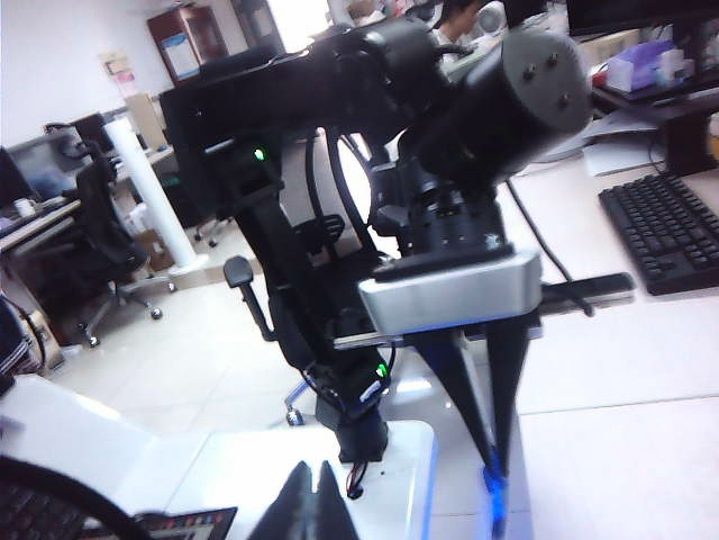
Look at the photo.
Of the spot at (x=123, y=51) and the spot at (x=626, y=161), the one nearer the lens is the spot at (x=626, y=161).
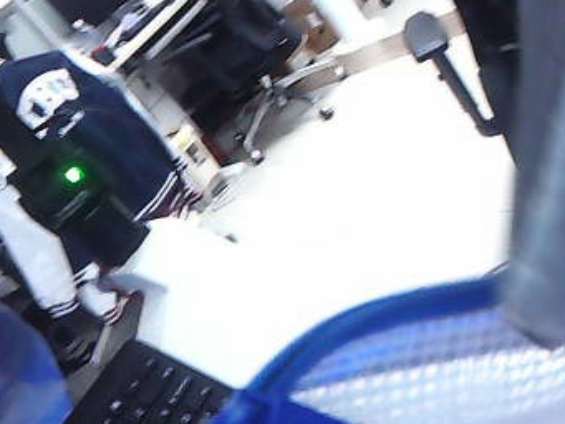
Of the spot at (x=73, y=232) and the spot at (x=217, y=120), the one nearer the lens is the spot at (x=73, y=232).
